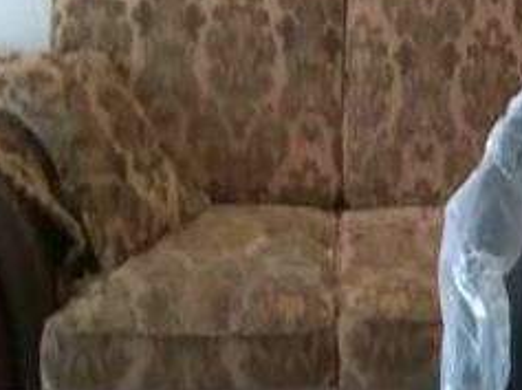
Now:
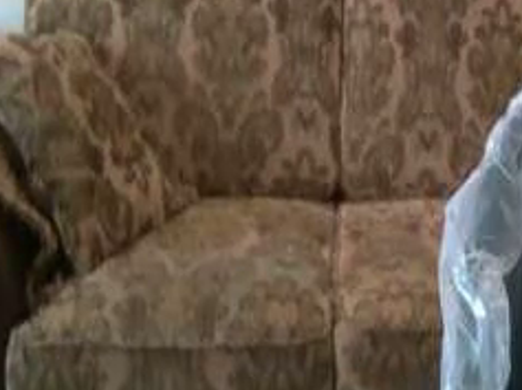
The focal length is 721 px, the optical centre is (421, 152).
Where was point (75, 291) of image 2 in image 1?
[103, 286]
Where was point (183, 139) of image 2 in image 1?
[197, 150]
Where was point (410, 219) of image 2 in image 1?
[407, 224]
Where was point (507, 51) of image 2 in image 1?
[498, 70]
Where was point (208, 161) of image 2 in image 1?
[219, 171]
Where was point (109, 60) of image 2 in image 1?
[128, 76]
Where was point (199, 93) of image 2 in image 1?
[211, 108]
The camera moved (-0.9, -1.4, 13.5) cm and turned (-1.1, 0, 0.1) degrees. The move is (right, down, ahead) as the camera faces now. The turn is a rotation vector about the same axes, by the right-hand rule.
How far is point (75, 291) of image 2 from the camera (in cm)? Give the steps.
In image 1: (103, 286)
Lens distortion: small, but non-square pixels can throw off triangulation
Depth ≈ 123.4 cm
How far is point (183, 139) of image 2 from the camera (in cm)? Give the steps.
In image 1: (197, 150)
Lens distortion: small
Without the rotation = (197, 150) rotated by (1.1, 0, -0.1) degrees = (197, 137)
Parallax in x = 197 − 183 = 14 px
Pixels from centre = 197 − 421 = -224 px
Depth = (focal length × move right − pixels from centre × move ahead) / parallax = (721 × (-0.9) − (-224) × 13.5) / 14 = (-648.9 − (-3024)) / 14 = 2375.1 / 14 = 169.7 cm
